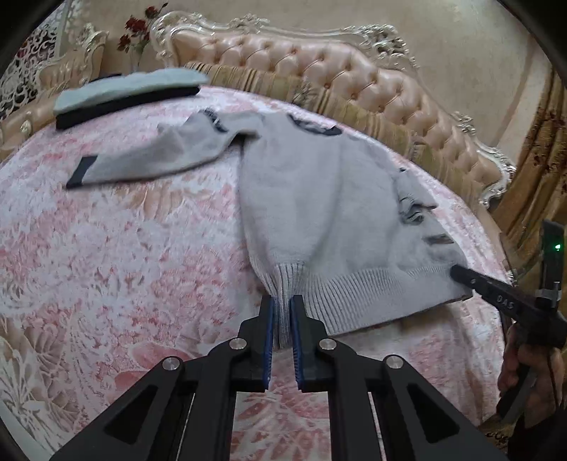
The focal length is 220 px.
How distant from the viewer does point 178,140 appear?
228 mm

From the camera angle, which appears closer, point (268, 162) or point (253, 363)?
point (253, 363)

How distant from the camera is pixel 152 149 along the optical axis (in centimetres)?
19.9

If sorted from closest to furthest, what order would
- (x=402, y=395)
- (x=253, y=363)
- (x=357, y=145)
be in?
(x=402, y=395) < (x=253, y=363) < (x=357, y=145)

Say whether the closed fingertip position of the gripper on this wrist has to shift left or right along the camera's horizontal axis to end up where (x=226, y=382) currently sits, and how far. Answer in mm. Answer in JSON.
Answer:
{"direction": "left", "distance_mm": 17}

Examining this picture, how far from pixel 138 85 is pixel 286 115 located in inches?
13.57

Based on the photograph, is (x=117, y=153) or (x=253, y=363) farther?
(x=117, y=153)

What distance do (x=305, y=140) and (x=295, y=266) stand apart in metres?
0.279

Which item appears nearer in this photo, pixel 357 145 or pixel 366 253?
pixel 366 253

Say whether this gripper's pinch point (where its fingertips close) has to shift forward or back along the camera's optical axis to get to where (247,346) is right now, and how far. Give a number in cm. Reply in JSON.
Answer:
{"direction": "back", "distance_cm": 5.4}

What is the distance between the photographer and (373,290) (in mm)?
172

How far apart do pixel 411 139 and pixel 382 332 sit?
95.3cm

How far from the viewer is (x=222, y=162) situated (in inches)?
10.20

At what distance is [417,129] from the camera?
811 millimetres

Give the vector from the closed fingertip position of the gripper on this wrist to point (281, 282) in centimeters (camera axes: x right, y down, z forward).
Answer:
(0.1, -1.0, 1.2)

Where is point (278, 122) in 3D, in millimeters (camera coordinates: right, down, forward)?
(-3, -234, 372)

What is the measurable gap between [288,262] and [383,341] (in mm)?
113

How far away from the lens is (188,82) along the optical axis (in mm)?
376

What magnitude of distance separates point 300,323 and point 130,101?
0.522 metres

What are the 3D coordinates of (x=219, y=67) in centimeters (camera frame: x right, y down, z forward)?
(-25.4, -74.8, 66.9)

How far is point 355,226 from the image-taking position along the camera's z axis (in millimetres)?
235

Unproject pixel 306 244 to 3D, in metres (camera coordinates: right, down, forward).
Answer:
(0.022, -0.001, 0.179)

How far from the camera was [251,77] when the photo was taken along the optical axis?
68.6 cm

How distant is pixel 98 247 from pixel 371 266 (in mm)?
250

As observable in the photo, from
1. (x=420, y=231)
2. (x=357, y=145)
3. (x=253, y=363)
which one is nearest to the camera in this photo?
(x=253, y=363)

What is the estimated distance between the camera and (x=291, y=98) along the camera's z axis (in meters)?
0.729

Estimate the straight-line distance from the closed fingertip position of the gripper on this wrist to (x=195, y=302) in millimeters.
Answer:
61
